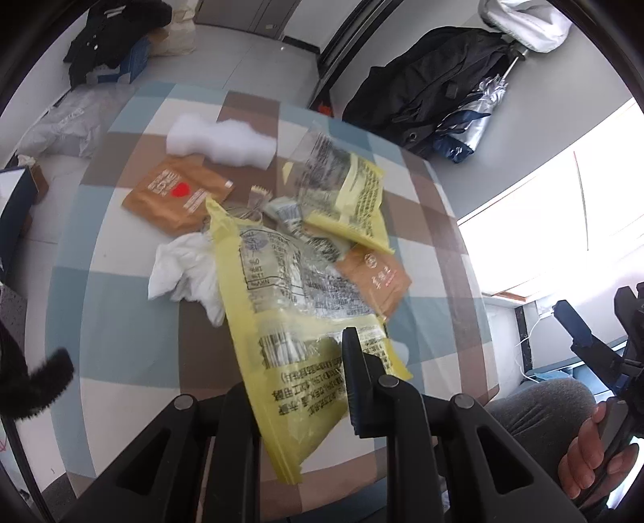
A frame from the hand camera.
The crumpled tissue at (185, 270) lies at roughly 11.8 cm from the camera.
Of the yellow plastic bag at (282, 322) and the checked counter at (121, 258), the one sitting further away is the checked counter.
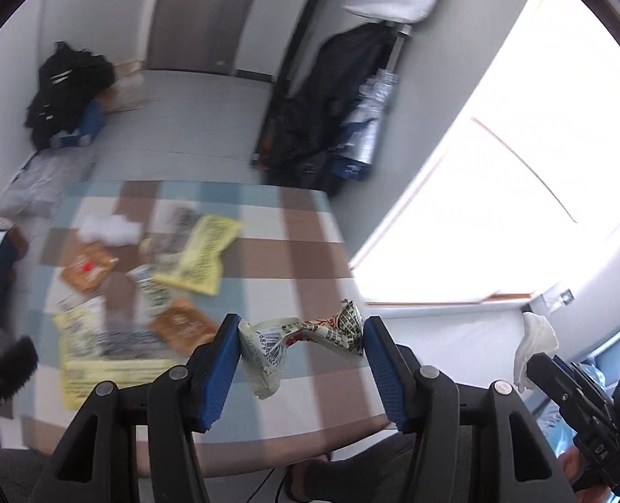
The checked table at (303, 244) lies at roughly 38.3 cm from the camera.
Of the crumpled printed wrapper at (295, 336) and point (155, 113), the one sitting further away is point (155, 113).
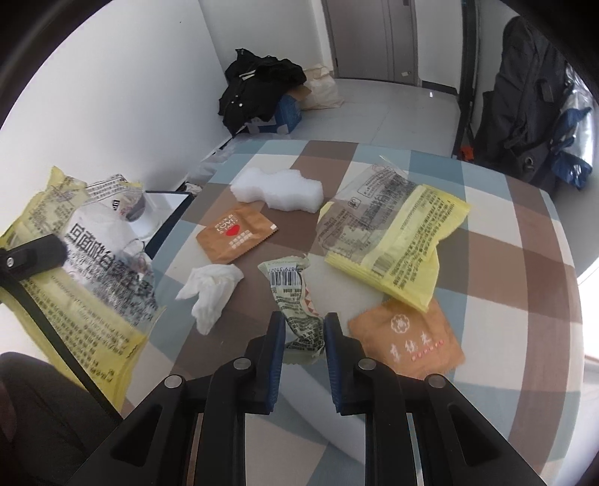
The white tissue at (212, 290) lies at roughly 14.8 cm from the camera.
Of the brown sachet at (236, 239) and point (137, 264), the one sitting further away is the brown sachet at (236, 239).
